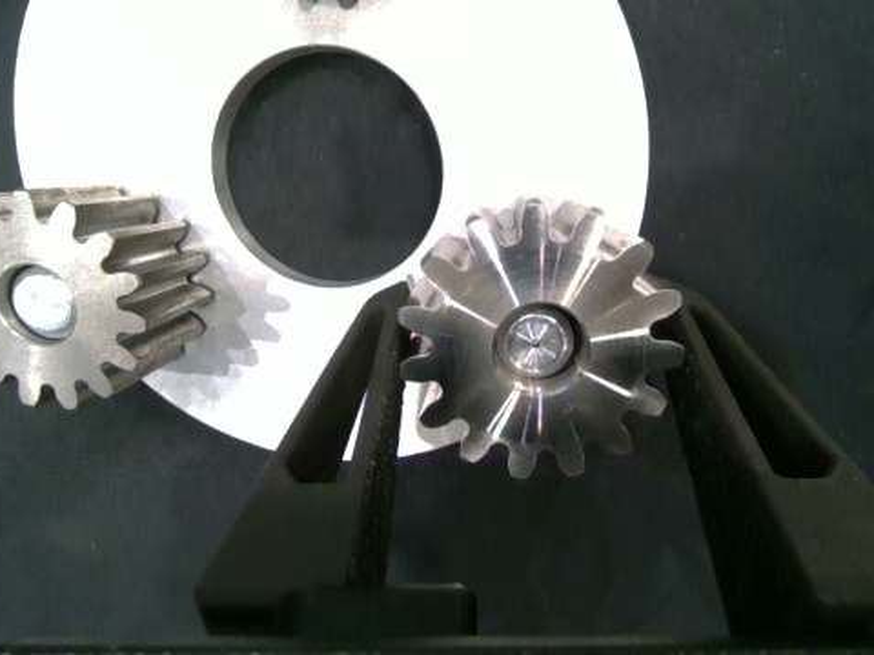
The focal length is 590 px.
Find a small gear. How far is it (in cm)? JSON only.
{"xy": [73, 301], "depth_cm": 10.9}
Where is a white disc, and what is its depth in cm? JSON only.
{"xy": [137, 71], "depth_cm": 12.3}
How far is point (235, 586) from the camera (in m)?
0.07
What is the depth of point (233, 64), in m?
0.12
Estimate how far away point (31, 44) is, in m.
0.12
